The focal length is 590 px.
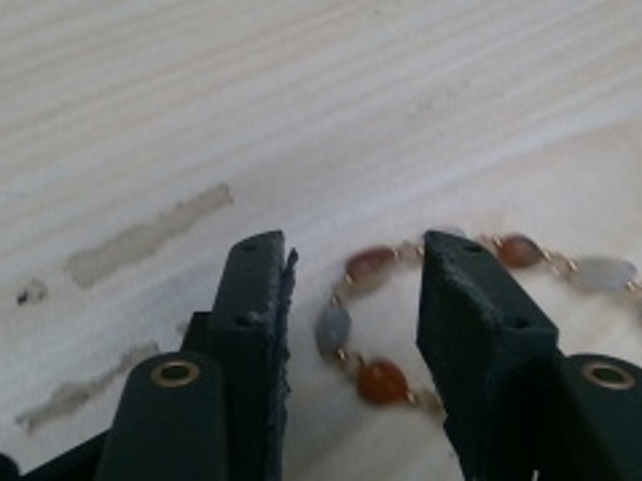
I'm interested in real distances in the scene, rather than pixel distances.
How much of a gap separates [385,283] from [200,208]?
0.04 meters

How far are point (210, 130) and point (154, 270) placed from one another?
3.8 cm

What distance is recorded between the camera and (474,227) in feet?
0.44

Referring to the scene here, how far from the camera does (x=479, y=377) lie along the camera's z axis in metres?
0.08

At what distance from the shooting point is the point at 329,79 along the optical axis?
0.15 meters

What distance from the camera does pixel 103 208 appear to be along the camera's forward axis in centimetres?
12.9

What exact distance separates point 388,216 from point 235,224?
0.114 ft

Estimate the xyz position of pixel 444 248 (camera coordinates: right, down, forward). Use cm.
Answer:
(2.0, 0.1, 9.4)

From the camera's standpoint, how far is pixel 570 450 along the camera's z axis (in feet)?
0.21

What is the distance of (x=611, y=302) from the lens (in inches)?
5.01

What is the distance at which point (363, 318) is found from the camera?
0.12m

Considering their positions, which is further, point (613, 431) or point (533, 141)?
point (533, 141)

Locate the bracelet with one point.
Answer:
(600, 278)

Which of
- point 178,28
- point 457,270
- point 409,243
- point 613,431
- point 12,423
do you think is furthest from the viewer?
point 178,28

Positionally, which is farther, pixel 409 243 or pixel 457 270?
pixel 409 243

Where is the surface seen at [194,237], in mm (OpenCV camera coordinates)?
(-28, -1, 128)

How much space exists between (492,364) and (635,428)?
0.68 inches

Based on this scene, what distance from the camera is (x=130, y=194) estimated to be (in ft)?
0.43
